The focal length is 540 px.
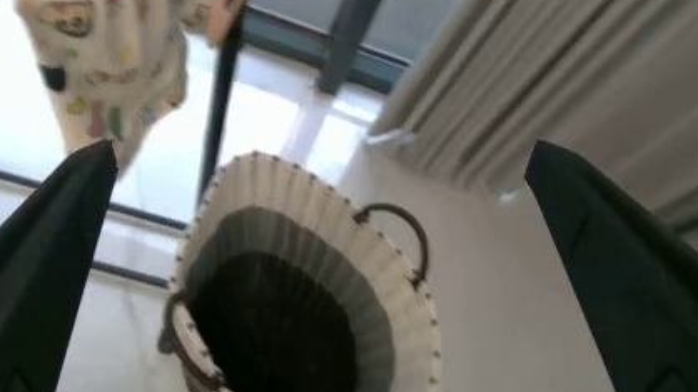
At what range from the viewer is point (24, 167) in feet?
3.801

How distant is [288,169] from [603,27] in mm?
660

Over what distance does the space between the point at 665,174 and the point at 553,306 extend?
0.416 metres

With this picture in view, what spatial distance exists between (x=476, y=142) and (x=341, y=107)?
0.376 m

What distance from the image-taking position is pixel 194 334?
70.1 cm

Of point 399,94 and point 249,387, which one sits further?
point 399,94

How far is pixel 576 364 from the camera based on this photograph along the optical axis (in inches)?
55.53

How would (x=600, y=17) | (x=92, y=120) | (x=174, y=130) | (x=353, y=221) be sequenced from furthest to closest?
(x=174, y=130) → (x=600, y=17) → (x=353, y=221) → (x=92, y=120)

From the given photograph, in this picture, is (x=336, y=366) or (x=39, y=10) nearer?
(x=39, y=10)

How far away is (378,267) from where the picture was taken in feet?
2.998

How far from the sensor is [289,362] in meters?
1.139

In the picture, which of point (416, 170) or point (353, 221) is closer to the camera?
point (353, 221)

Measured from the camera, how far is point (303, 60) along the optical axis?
1.535 metres

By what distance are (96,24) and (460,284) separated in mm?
1143

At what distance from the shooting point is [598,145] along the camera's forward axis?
54.66 inches

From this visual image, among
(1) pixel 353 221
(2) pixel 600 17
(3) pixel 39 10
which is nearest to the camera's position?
(3) pixel 39 10

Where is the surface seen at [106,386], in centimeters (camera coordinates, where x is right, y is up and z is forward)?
(-47.9, -37.8, 103.6)

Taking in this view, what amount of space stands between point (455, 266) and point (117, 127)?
101.4 cm

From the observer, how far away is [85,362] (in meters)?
1.040

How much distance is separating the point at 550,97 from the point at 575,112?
6.7 centimetres

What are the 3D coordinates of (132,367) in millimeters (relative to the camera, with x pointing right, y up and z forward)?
(-437, -349, 1067)

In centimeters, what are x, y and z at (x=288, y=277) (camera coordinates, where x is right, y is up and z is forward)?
(-12.6, -16.6, 111.4)

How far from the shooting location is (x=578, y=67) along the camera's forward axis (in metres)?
1.154
